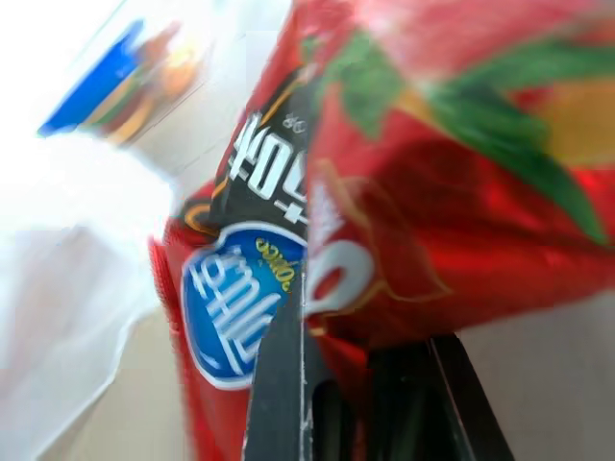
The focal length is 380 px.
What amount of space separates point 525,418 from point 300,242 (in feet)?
0.227

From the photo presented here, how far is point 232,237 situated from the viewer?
0.361 feet

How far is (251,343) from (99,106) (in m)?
0.346

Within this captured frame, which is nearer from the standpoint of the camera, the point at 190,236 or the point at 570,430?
the point at 570,430

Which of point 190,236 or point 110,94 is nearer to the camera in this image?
point 190,236

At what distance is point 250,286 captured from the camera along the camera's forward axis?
0.102 meters

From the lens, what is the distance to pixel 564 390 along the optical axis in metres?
0.089

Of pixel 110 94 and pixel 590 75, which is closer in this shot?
pixel 590 75

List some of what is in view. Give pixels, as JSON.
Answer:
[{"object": "crumpled packet", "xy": [385, 182]}]

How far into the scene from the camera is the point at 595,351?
0.088 metres

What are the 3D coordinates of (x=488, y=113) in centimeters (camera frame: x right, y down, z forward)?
(3.6, -2.2, 7.3)

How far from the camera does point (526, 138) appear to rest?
73 millimetres

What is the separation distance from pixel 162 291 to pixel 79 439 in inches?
5.59

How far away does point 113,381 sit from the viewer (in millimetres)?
212

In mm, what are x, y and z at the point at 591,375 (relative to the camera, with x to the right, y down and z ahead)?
(67, 34, 87)

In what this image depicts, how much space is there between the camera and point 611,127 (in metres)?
0.072

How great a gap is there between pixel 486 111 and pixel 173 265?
0.101 m

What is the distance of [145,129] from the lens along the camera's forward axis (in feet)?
1.177
